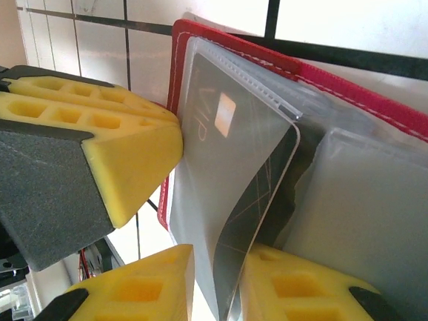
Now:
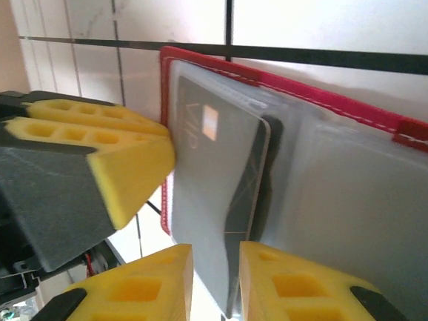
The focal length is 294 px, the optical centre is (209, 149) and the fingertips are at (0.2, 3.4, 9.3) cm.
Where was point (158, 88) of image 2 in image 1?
[169, 67]
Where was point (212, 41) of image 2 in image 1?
[248, 30]
